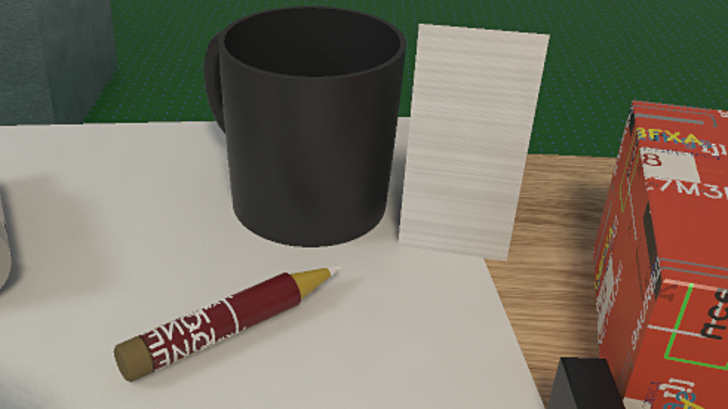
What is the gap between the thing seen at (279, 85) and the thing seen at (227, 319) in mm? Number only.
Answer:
24
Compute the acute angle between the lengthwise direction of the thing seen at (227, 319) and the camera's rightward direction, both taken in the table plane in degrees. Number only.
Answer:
39
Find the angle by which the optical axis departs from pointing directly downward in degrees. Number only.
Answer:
56
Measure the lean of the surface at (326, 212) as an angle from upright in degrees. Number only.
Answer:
3
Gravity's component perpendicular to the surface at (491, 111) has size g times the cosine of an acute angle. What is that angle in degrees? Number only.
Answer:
90
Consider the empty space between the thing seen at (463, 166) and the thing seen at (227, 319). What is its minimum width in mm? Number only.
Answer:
38
